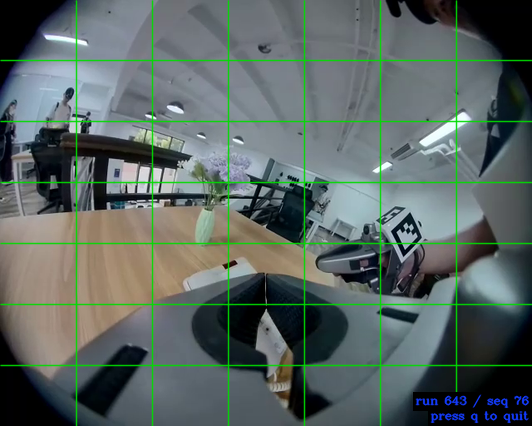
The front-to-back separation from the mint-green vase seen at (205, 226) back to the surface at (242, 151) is 5.28 meters.
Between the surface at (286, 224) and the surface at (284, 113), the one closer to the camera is the surface at (286, 224).
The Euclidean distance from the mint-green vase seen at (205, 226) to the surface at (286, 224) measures 1.86 meters.
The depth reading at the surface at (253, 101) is 3.32 meters.
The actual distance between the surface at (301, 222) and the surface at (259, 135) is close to 5.16 meters.
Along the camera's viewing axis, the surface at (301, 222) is 2.03 meters out.
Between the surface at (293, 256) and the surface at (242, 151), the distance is 6.11 meters.
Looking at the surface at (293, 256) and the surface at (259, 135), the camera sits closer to the surface at (293, 256).
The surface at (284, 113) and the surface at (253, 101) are 1.10 meters apart.
